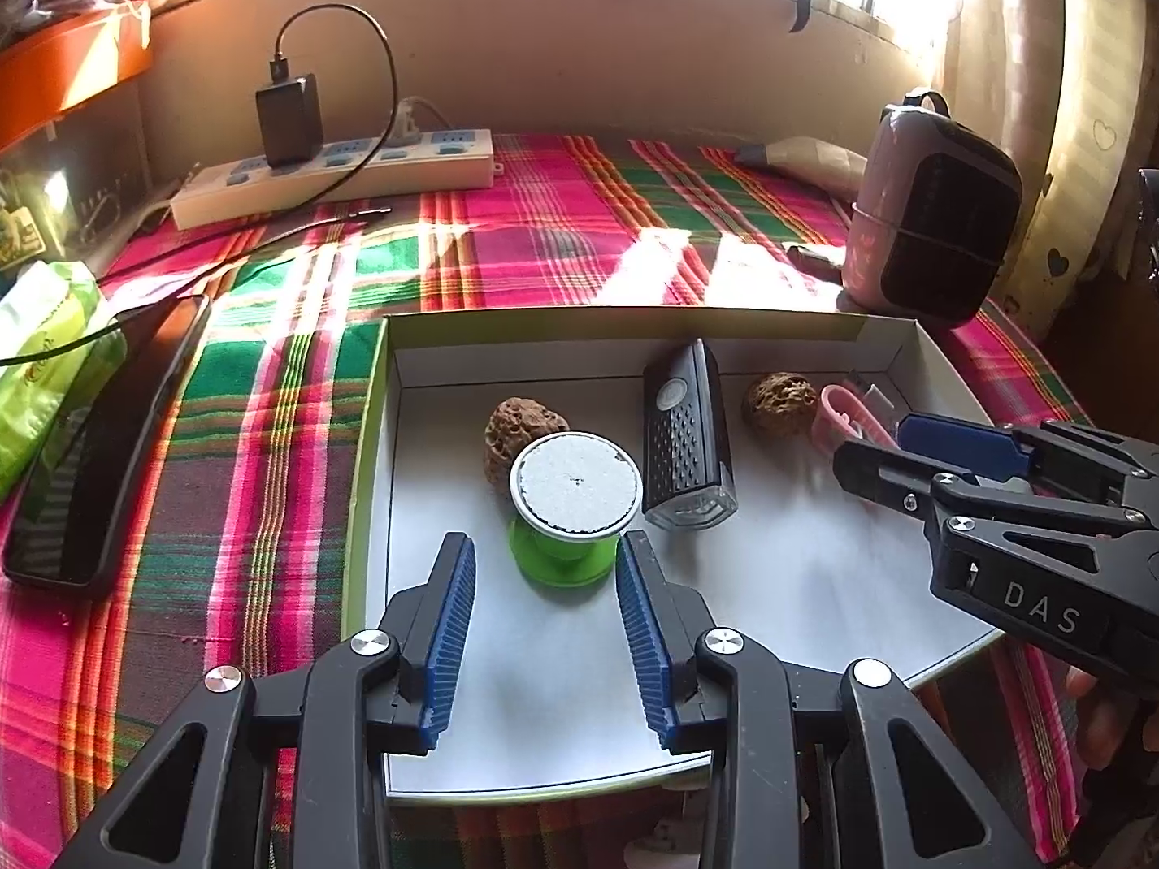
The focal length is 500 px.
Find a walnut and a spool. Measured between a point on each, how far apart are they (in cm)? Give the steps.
Walnut: pixel (519, 421), depth ≈ 14.5 cm
Spool: pixel (574, 484), depth ≈ 12.7 cm
Offset in the image plane ≈ 2.2 cm
Depth offset = 14.5 - 12.7 = 1.8 cm
Distance = √(offset in the image plane² + depth offset²) = √(2.2² + 1.8²) = 2.8 cm
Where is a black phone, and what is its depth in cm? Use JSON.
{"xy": [118, 396], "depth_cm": 17.5}
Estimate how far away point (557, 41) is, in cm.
38.1
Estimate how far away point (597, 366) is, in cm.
19.2
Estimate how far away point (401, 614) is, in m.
0.088
